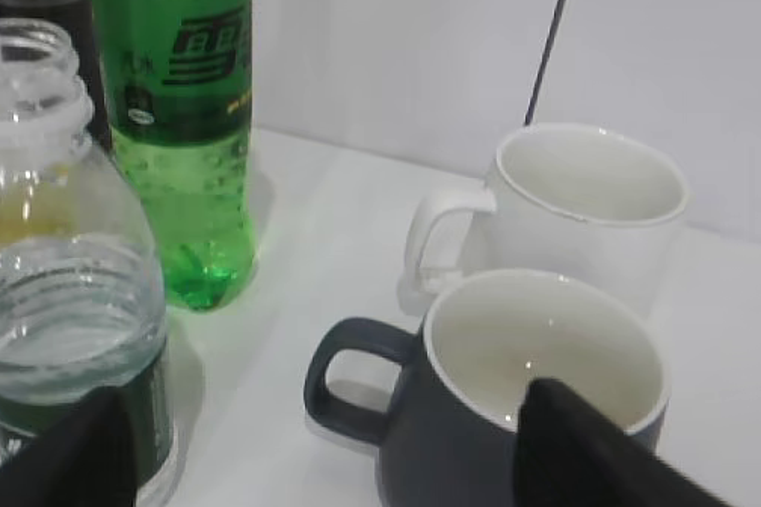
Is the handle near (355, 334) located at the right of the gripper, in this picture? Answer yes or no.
Yes.
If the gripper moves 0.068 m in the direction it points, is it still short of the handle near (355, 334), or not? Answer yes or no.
Yes.
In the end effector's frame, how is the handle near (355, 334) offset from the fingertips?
Right 0.011 m, down 0.048 m, forward 0.129 m.
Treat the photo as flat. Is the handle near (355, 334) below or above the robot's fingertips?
Above.
